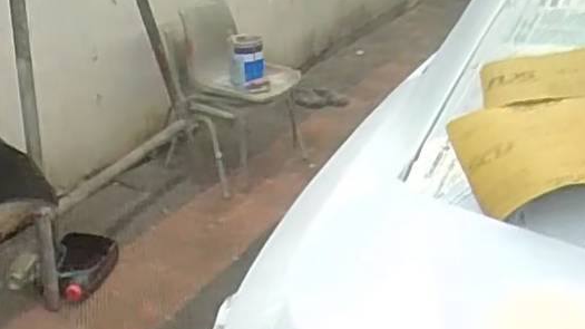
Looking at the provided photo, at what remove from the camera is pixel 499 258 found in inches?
26.80

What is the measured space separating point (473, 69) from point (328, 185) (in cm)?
26.4

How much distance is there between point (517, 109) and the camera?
83.6 centimetres

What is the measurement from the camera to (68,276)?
224.6 cm

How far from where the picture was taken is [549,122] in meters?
0.805

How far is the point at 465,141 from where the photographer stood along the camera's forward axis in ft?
2.770

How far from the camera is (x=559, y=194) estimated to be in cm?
73.7

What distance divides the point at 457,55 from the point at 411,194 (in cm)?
31.5

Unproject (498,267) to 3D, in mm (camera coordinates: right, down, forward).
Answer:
(198, 98, 666)

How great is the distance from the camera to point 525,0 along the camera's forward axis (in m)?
1.031

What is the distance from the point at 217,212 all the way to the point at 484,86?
1973mm

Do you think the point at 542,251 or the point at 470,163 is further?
the point at 470,163

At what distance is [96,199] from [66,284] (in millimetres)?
623

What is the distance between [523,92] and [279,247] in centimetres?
36.4

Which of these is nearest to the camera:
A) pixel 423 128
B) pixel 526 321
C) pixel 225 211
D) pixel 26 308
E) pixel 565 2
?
pixel 526 321

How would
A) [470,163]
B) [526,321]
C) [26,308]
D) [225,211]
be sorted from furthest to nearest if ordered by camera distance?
1. [225,211]
2. [26,308]
3. [470,163]
4. [526,321]

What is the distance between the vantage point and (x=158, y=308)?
90.55 inches

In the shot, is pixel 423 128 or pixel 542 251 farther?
pixel 423 128

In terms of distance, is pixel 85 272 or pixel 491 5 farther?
pixel 85 272

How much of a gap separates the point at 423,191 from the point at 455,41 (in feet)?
1.212

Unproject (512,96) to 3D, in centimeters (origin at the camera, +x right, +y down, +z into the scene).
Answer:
(27.6, -8.6, 85.4)

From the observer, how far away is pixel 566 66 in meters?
0.886

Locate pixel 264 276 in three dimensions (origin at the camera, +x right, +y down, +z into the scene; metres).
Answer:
(-0.033, 0.130, 0.792)
